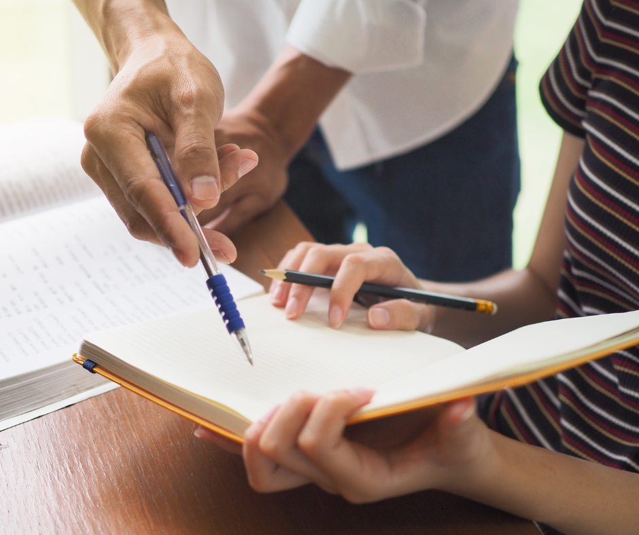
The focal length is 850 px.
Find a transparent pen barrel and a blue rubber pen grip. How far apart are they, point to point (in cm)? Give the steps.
Transparent pen barrel: pixel (201, 242), depth ≈ 47.2 cm
Blue rubber pen grip: pixel (225, 303), depth ≈ 45.1 cm
Gap in the image plane ≈ 3.6 cm
Depth gap = 47.2 − 45.1 = 2.1 cm
Straight-line distance = √(gap in the image plane² + depth gap²) = √(3.6² + 2.1²) = 4.2 cm
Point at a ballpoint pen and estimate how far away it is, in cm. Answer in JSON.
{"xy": [205, 250], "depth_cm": 47.1}
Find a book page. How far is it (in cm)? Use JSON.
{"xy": [272, 347], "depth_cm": 47.8}
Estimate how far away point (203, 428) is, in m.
0.422
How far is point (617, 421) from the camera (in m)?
0.562
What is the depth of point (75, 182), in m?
0.698
